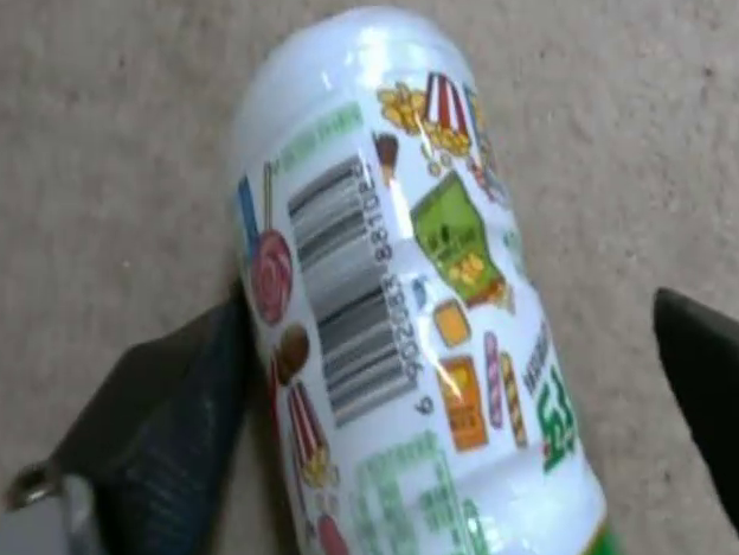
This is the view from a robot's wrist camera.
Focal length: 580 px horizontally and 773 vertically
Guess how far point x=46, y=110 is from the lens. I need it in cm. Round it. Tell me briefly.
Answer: Its depth is about 13 cm.
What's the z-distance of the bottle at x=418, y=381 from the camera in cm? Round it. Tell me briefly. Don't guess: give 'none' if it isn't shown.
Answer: About 9 cm.
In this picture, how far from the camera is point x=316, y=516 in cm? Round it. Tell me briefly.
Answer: Depth: 9 cm.
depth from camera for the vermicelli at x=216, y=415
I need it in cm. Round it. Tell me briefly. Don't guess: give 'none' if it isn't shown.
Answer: none
